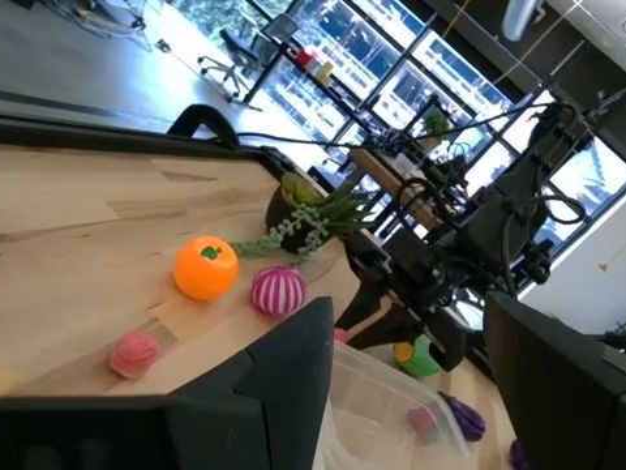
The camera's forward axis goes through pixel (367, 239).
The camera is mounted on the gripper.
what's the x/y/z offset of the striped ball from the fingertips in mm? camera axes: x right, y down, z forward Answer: [-96, 31, 300]
